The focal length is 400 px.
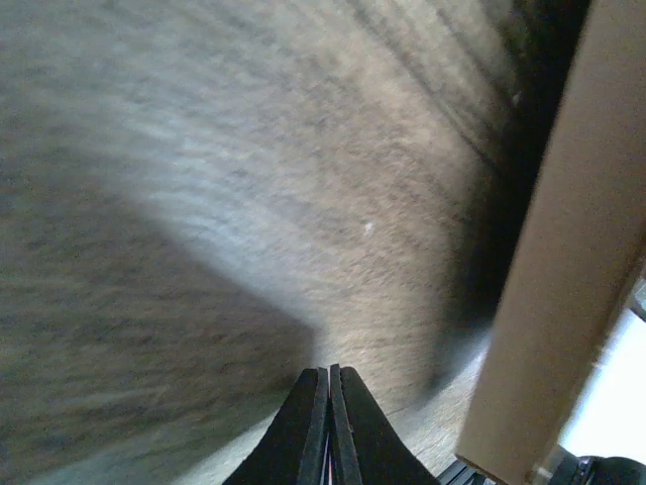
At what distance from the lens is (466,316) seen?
17.4 cm

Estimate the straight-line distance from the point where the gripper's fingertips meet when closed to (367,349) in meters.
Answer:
0.024

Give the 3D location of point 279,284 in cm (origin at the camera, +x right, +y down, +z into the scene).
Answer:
(-0.9, 0.8, 7.8)

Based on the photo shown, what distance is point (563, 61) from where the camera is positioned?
0.474 ft

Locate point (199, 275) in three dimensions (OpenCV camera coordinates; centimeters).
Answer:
(-2.0, 0.5, 6.3)

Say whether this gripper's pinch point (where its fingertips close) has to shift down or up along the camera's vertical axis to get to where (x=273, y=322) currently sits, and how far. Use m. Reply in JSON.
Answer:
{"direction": "up", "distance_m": 0.019}

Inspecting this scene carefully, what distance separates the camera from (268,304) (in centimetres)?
7.8

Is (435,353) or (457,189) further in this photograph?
(435,353)

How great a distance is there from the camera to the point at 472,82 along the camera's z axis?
10.3 centimetres

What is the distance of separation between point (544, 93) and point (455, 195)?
0.201ft

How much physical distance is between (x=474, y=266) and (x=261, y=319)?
10.7cm

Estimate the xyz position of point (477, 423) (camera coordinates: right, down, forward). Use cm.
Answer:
(5.5, 6.4, 14.2)

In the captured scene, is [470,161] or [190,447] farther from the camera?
[470,161]

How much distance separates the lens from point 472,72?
10.1 cm

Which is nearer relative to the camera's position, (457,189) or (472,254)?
(457,189)

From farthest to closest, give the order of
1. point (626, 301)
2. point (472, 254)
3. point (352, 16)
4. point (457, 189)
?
point (472, 254) → point (457, 189) → point (626, 301) → point (352, 16)

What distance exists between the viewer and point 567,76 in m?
0.154

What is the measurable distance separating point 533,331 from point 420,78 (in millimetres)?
81

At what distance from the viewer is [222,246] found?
2.54 inches

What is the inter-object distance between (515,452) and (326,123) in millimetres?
130

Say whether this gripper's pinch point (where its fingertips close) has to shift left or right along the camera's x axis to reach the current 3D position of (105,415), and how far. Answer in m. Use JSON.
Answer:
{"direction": "left", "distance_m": 0.035}

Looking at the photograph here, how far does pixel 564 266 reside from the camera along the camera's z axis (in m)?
0.107

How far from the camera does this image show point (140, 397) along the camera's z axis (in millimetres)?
64

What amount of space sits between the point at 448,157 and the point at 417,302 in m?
0.048

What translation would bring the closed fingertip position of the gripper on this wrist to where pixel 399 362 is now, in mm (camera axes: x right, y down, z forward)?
(24, 6, 42)

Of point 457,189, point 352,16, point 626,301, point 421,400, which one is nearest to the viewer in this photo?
point 352,16
